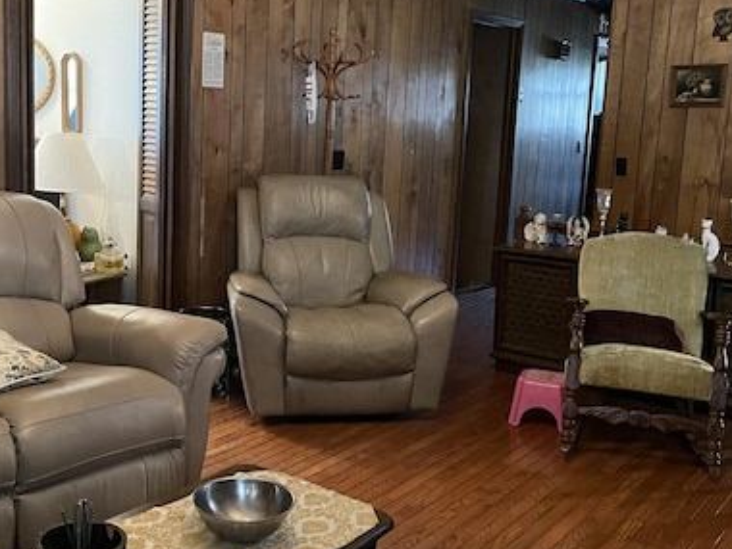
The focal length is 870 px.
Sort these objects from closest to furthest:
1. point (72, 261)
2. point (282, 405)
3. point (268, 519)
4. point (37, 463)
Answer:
point (268, 519)
point (37, 463)
point (72, 261)
point (282, 405)

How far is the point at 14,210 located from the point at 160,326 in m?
0.69

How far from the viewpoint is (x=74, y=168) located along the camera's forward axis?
151 inches

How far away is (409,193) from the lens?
18.8 feet

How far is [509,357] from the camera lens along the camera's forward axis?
4.75 metres

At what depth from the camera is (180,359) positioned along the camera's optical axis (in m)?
2.77

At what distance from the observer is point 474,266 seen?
269 inches

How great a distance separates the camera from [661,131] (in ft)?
17.5

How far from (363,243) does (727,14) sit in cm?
252

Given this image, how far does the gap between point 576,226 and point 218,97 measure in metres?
1.98

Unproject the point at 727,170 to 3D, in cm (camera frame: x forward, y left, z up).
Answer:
(517, -205, 60)

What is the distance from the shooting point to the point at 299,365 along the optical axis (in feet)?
12.1

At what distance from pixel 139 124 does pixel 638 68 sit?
3.00 metres

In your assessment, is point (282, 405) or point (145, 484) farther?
point (282, 405)

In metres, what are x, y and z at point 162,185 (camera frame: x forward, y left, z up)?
(4.11, 0.98, 0.43)

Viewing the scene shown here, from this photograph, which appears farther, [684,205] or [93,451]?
[684,205]

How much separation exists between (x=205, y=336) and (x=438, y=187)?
345 cm

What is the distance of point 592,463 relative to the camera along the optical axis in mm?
3579

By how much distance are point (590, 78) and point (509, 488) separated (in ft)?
17.7

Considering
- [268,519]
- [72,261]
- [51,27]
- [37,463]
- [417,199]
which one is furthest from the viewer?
[417,199]

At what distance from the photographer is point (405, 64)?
17.9 feet

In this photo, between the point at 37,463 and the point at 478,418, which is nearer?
the point at 37,463

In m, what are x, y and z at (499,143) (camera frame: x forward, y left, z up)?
(6.76, -1.02, 1.01)
